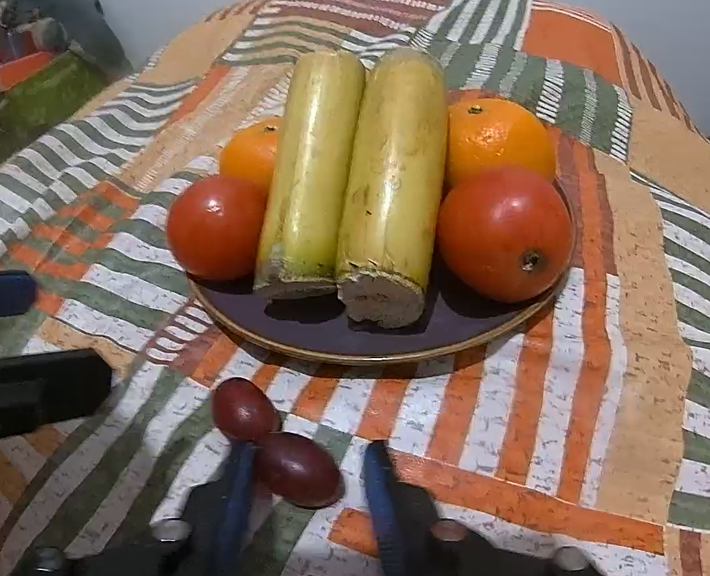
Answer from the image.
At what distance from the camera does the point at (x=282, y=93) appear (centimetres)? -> 28.4 centimetres
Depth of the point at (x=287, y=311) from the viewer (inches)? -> 5.6 inches
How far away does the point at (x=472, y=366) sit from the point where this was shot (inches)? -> 4.9 inches
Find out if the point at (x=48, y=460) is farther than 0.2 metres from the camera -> no
